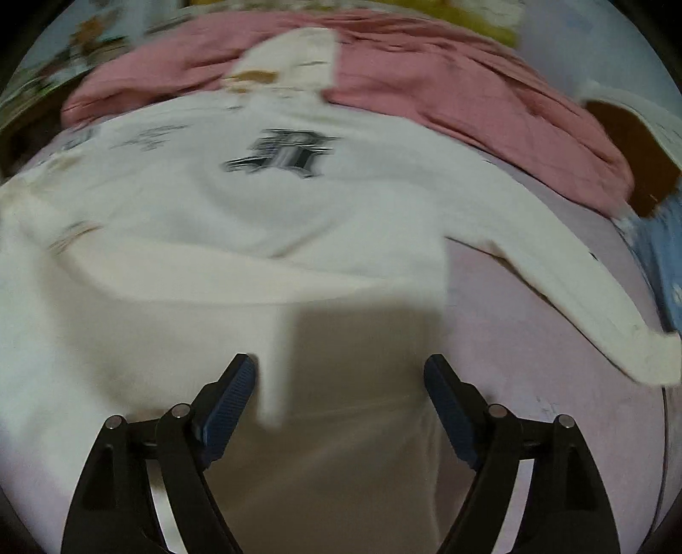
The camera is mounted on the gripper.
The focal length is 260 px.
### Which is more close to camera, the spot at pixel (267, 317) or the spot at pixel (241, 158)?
Pretty sure it's the spot at pixel (267, 317).

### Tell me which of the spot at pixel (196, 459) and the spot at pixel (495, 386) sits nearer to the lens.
the spot at pixel (196, 459)

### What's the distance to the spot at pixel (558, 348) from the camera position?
Roughly 15.0 cm from the viewpoint.

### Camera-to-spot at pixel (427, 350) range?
I'd estimate 13.0 cm.

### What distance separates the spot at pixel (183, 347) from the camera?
About 11.5 cm from the camera.

